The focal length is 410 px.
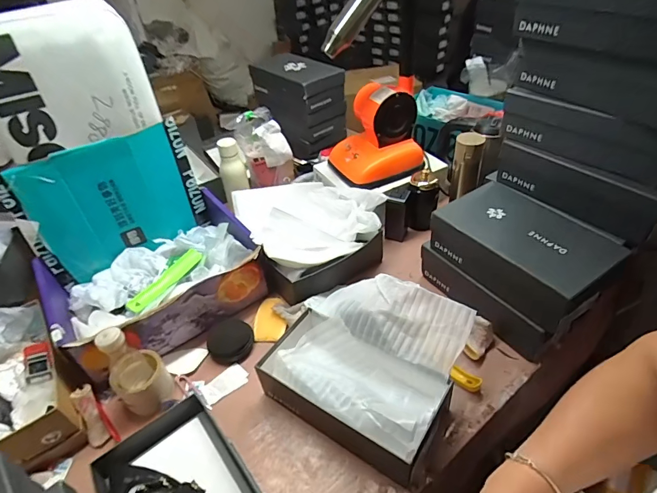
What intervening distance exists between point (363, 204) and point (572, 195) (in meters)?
0.42

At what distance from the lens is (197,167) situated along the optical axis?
1278 millimetres

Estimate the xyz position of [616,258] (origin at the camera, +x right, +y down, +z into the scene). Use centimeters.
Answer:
(47.8, 2.0, 68.3)

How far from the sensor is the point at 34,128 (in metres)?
0.75

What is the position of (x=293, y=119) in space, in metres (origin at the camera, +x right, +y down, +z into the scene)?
(-0.107, -0.387, 1.256)

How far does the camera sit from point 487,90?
1335mm

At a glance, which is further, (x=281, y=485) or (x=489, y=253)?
(x=489, y=253)

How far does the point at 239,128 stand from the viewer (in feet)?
3.33

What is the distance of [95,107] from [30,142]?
13.1 cm

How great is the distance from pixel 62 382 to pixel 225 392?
27.5cm

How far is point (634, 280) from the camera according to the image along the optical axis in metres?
0.82

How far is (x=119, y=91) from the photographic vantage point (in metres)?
0.79

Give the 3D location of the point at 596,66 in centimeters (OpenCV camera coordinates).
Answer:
(42.8, -28.8, 65.7)

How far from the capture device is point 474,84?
1343 millimetres

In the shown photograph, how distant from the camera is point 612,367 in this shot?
399 mm

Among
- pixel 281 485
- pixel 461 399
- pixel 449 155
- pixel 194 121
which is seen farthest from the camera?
pixel 194 121

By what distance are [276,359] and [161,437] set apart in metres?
0.20

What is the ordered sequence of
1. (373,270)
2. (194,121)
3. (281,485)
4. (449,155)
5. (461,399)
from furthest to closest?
(194,121), (449,155), (373,270), (461,399), (281,485)

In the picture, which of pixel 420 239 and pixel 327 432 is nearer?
pixel 327 432

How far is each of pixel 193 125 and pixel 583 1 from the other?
99.65 inches

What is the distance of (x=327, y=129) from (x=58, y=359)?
927 millimetres

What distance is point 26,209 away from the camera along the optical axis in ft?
2.67

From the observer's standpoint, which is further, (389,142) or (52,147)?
(389,142)
